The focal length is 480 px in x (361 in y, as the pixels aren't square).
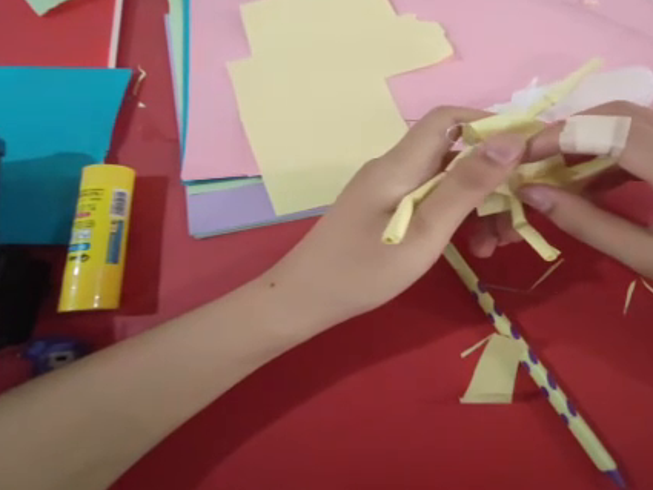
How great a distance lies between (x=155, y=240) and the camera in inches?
11.06

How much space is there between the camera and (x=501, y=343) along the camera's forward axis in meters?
0.224

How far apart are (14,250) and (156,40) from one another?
0.191 metres

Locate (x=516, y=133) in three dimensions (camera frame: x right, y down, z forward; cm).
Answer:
(7.3, -5.7, 17.1)

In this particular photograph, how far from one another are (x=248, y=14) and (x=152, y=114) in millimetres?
106

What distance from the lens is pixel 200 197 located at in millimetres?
278

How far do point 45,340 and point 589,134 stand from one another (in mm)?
280

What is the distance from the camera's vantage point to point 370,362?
0.236 meters

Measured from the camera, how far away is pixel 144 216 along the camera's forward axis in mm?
287

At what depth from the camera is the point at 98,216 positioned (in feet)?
0.871

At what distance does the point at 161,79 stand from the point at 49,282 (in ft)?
0.553

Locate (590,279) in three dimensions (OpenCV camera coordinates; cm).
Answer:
(12.9, 2.3, 22.7)

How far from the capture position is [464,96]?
258 mm

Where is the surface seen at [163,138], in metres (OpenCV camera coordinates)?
(-0.096, -0.086, 0.295)

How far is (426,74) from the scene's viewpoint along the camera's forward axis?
26.3cm

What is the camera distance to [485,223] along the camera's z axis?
0.207m
